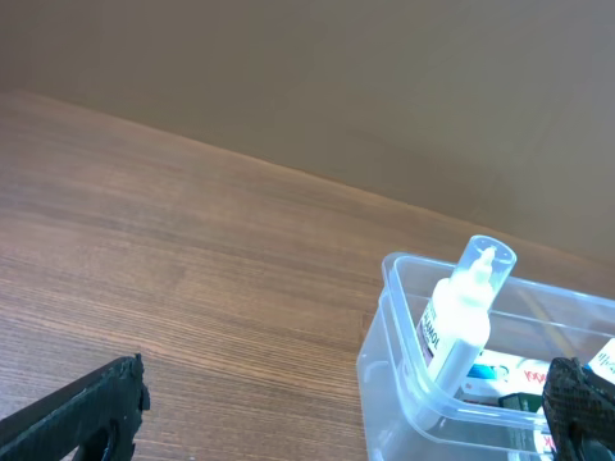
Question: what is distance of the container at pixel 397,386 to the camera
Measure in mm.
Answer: 224

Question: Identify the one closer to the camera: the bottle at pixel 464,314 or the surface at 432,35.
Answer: bottle at pixel 464,314

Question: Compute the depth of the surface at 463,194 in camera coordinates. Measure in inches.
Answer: 24.4

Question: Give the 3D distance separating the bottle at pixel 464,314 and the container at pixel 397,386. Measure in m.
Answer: 0.059

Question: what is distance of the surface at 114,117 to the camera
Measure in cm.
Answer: 60.5

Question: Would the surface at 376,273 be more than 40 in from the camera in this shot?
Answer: No.

